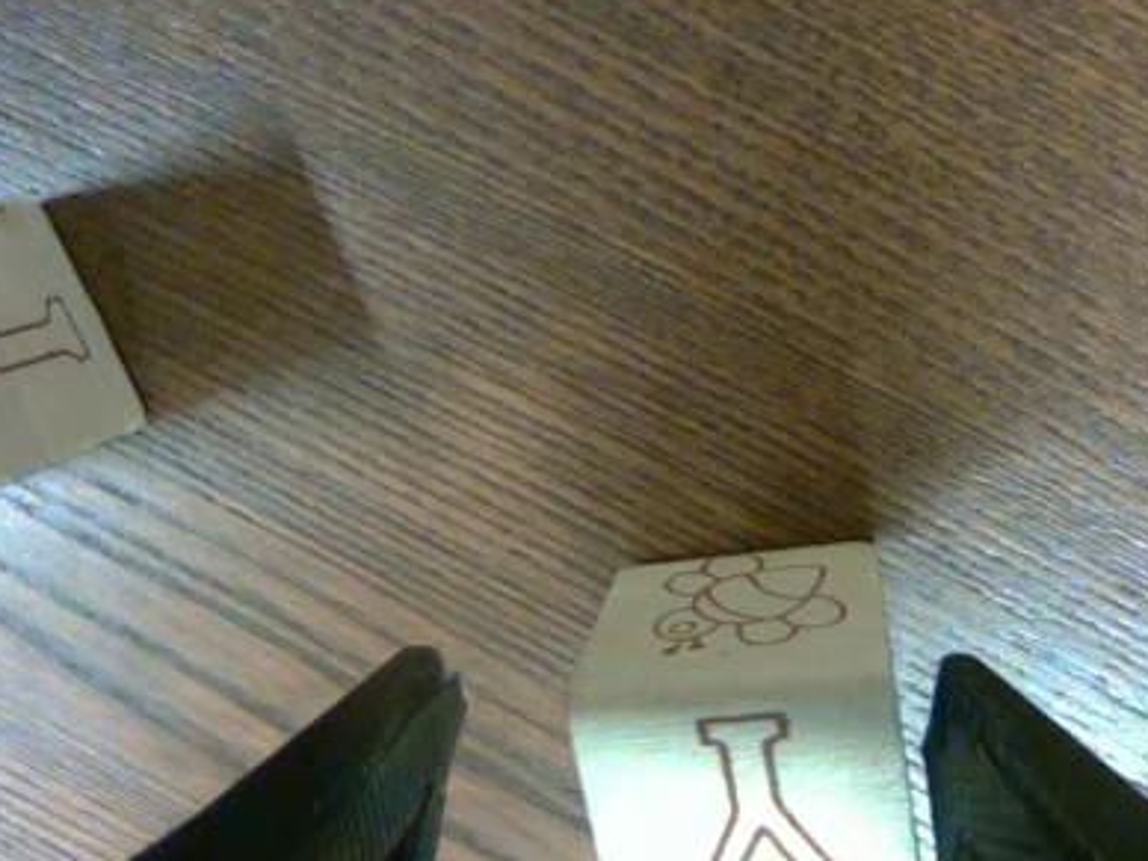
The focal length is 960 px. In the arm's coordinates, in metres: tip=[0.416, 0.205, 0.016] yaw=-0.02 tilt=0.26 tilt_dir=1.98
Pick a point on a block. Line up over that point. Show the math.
Block: at (735, 726)
Going straight down, the gripper lands at: (681, 701)
Gap right in the image ≈ 0.006 m
Gap up in the image ≈ 0.003 m
Image right, in the arm's axes = (cos(yaw), sin(yaw)) = (cos(-0.02), sin(-0.02)) = (1.000, -0.020)
Image up, in the arm's axes = (-sin(yaw), cos(yaw)) = (0.020, 1.000)
Move = gap right · image right + gap up · image up = 0.006 · (1.000, -0.020) + 0.003 · (0.020, 1.000) = (0.006, 0.003) m
Target = tip + move = (0.416, 0.205) + (0.006, 0.003) = (0.422, 0.208) m
Length of the move = √(0.006² + 0.003²) = 0.007 m
Lined up before moving (within 0.02 m)? 0.007 < 0.02, so yes
